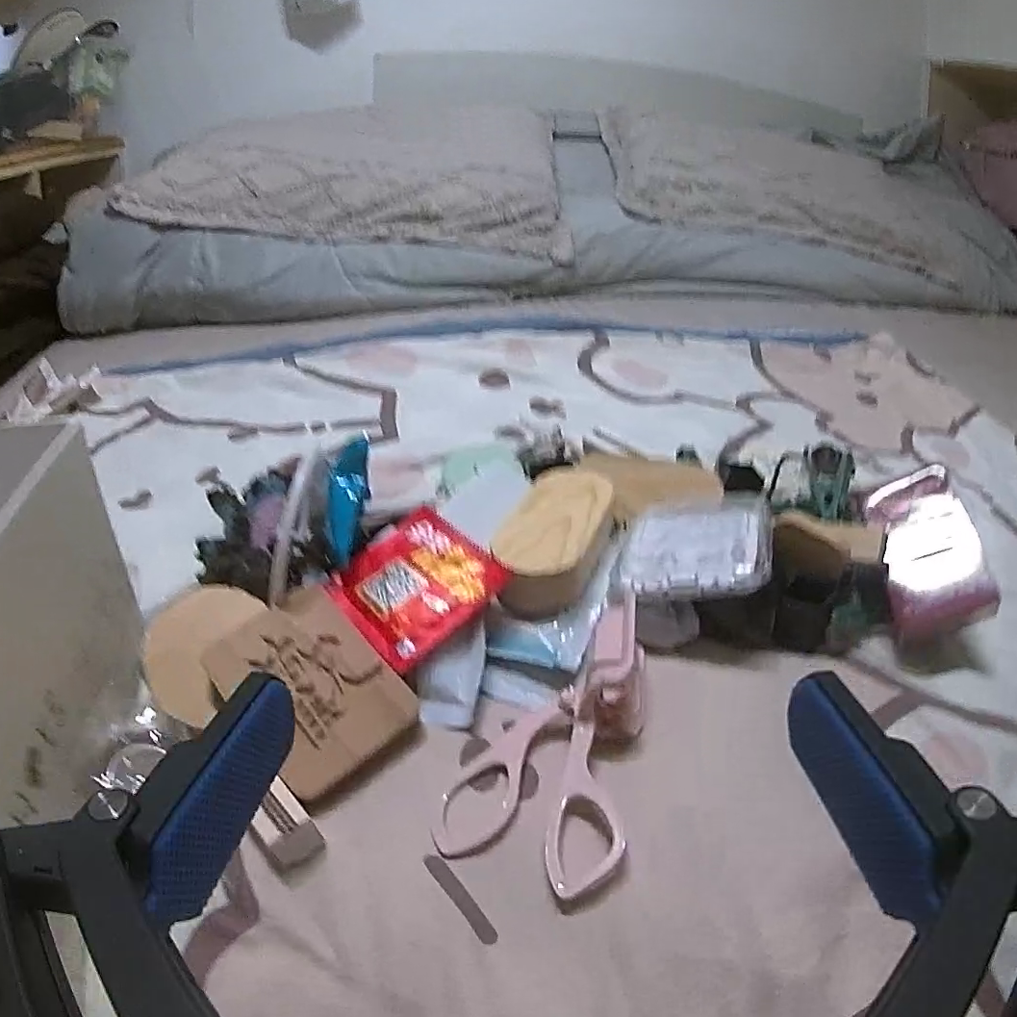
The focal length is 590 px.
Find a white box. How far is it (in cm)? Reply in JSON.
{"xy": [37, 572], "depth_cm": 14.6}
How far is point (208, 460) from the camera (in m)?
0.389
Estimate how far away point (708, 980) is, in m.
0.135
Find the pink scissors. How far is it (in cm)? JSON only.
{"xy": [576, 707], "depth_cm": 21.6}
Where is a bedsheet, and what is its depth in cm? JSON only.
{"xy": [725, 968], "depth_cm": 13.8}
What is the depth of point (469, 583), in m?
0.249
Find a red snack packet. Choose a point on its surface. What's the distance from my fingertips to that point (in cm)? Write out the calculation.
Where the fingertips would meet: at (535, 665), depth ≈ 13.1 cm
Red snack packet: at (421, 581), depth ≈ 25.0 cm
Ahead = object depth − fingertip depth = 25.0 − 13.1 = 11.9 cm
Right of the fingertips ≈ -4.9 cm
Down from the fingertips ≈ -0.5 cm
Total distance = √(ahead² + right² + down²) = √(11.9² + (-4.9)² + (-0.5)²) = 12.9 cm
